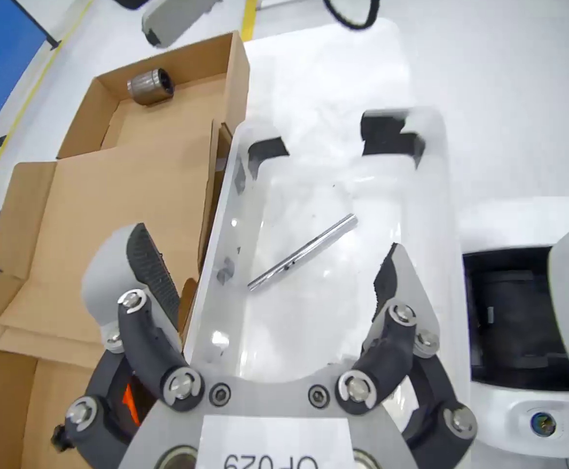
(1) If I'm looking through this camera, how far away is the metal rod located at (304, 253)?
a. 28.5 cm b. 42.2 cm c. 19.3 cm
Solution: a. 28.5 cm
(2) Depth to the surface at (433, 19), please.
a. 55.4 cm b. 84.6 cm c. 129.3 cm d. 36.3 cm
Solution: c. 129.3 cm
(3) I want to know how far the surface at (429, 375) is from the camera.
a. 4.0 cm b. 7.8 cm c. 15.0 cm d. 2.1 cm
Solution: b. 7.8 cm
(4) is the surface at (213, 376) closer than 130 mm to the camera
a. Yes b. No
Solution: a. Yes
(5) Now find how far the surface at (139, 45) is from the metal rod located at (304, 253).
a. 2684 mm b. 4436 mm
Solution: a. 2684 mm
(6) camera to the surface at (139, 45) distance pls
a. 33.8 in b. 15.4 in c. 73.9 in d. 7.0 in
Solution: c. 73.9 in
